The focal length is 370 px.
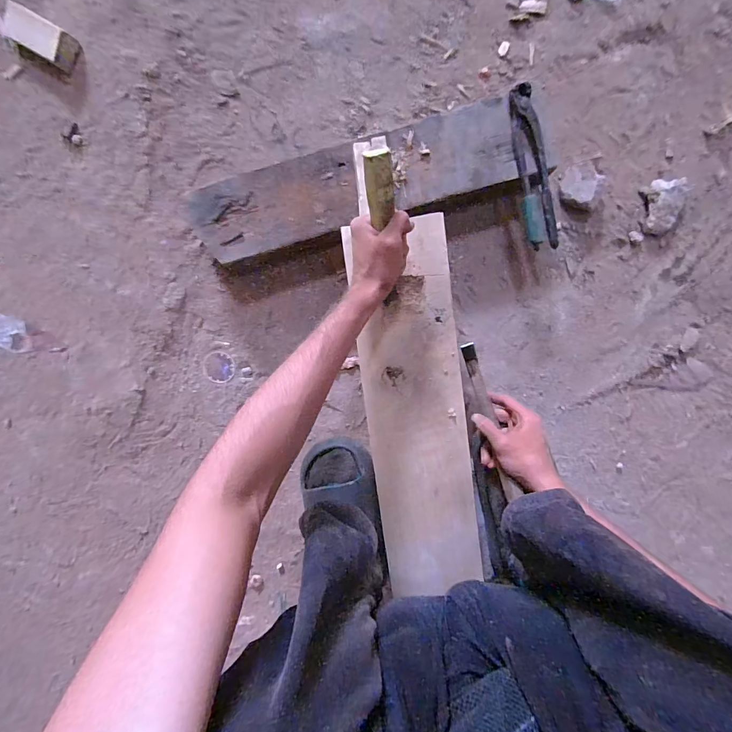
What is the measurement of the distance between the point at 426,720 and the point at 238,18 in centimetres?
90.7

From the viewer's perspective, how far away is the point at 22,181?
59.7 centimetres

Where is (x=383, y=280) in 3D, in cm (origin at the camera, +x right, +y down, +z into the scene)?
(2.1, -9.6, 42.5)

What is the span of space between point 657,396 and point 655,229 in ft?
0.88

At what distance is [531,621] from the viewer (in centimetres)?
37.2

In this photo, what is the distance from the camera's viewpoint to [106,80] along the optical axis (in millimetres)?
570

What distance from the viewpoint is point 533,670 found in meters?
0.34

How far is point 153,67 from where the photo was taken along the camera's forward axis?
57.5 cm

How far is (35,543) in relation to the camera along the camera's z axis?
0.68m

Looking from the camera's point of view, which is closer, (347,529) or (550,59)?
(347,529)

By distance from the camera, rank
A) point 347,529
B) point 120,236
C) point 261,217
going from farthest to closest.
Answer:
point 120,236, point 261,217, point 347,529

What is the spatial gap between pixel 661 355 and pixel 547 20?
0.55 metres

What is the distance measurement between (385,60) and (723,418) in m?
0.80

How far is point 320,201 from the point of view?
535mm

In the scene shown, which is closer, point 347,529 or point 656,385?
point 347,529

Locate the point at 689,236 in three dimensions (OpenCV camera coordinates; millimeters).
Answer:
(508, -204, 575)

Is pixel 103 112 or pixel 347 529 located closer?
pixel 347 529

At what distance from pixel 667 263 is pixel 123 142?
865mm

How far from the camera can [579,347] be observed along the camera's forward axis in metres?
0.61

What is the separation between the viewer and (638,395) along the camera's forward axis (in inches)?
23.91

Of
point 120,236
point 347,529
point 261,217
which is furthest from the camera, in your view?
point 120,236

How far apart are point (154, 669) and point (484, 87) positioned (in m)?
0.76

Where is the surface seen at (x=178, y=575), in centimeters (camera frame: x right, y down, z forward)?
(-11.2, 12.5, 22.5)
